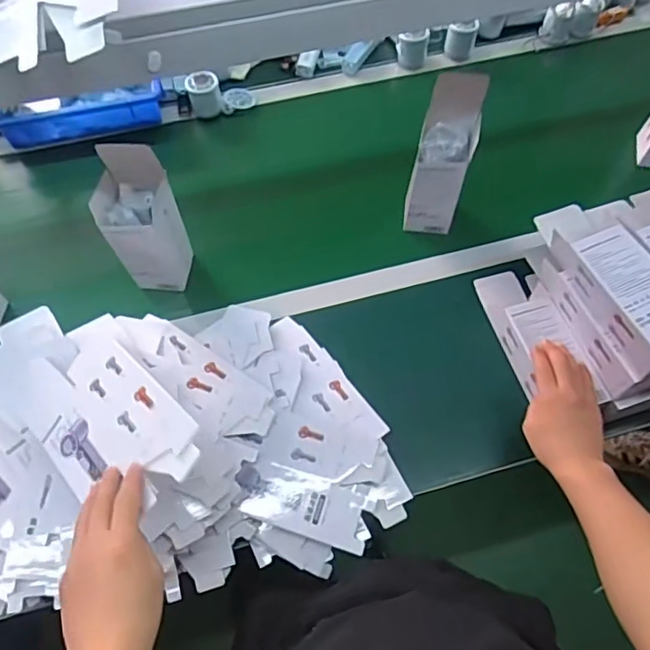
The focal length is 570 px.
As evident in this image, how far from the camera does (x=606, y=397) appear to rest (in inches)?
27.63

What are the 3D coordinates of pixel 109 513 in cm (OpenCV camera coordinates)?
(-18.5, 16.1, 48.5)

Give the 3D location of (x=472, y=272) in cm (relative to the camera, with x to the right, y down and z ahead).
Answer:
(22.0, -7.9, 84.5)

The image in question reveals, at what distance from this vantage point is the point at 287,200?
4.454ft

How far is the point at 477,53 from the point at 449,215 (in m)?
0.40

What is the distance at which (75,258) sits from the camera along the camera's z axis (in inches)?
44.49

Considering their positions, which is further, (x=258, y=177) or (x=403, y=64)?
(x=258, y=177)

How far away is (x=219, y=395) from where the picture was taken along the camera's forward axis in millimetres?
719

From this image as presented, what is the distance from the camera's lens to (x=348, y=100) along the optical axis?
46.24 inches

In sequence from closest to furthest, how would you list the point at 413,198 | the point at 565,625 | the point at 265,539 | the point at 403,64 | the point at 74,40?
the point at 74,40, the point at 265,539, the point at 413,198, the point at 403,64, the point at 565,625

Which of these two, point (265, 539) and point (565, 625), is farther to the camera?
point (565, 625)

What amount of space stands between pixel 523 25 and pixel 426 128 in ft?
1.51

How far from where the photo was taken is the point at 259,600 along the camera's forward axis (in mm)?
676

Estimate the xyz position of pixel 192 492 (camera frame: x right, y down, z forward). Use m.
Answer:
(-0.146, 0.184, 0.620)

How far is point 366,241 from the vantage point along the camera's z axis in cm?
143.6

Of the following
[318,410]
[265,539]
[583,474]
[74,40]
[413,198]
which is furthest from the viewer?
[413,198]

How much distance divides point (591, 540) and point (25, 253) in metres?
1.04

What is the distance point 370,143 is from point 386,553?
3.081 ft

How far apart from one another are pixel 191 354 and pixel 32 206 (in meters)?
0.52

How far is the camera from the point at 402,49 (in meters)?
1.00

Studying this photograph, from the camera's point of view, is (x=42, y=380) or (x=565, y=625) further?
(x=565, y=625)

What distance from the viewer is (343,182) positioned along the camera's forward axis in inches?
52.13

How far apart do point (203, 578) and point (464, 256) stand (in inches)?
21.94
